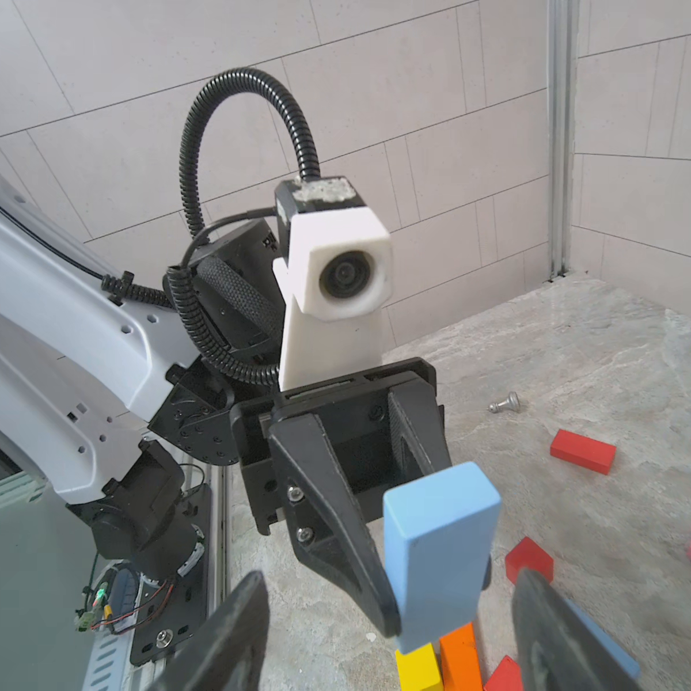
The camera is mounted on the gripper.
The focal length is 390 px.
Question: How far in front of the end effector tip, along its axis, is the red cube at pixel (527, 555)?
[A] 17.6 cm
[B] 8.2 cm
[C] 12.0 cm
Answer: [A]

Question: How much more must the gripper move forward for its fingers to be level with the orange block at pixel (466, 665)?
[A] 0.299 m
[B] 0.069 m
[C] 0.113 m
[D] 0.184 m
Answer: [C]

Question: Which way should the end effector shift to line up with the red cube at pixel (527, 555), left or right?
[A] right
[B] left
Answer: [A]

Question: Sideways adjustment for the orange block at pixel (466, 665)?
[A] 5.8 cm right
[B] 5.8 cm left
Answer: [A]

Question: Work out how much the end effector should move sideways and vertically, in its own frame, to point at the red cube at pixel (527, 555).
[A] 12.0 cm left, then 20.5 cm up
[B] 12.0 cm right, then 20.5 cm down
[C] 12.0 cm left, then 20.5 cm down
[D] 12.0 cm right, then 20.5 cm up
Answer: [B]

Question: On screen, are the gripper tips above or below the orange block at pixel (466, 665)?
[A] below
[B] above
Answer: [B]

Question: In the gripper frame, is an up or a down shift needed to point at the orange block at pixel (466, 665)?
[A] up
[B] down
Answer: [B]

